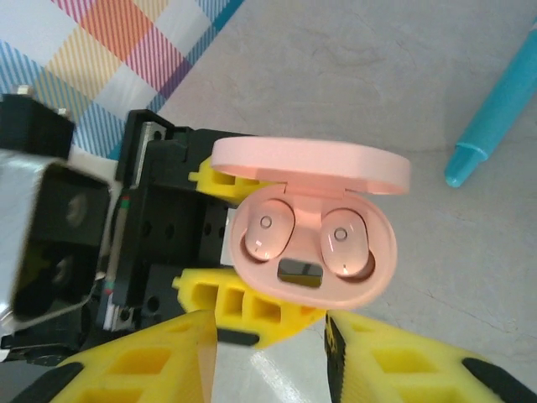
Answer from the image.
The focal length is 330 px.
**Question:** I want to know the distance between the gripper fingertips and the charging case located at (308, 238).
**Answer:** 3.3 cm

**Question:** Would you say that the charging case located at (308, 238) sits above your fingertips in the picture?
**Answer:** yes

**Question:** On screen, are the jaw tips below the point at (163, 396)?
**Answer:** no

